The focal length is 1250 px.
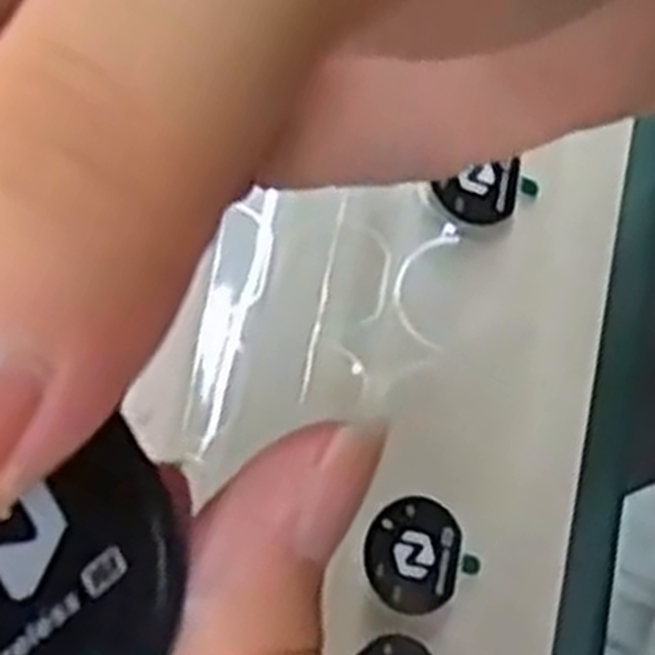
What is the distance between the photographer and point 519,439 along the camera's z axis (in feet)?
0.89

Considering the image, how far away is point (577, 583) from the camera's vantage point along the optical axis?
27.5 cm

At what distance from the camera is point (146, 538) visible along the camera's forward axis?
0.09m

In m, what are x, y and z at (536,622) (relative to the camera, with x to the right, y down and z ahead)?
(0.045, 0.064, 0.270)

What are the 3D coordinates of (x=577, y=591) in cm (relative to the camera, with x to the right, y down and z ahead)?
(5.5, 5.8, 27.5)

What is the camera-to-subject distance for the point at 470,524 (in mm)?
270

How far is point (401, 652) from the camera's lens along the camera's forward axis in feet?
0.85

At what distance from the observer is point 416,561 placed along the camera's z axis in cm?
26.5

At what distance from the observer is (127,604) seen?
0.09 meters

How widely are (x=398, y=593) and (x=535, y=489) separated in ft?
0.12

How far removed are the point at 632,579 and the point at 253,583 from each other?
319 mm

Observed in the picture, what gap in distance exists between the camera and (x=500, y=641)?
0.27 meters

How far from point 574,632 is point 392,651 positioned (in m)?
0.04

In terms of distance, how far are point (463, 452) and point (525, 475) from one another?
0.048ft

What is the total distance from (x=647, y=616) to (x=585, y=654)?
0.344 ft

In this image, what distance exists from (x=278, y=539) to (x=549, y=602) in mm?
187

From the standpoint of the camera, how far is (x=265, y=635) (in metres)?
0.10

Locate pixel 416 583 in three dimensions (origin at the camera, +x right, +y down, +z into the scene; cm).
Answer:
(1.9, 5.4, 26.3)
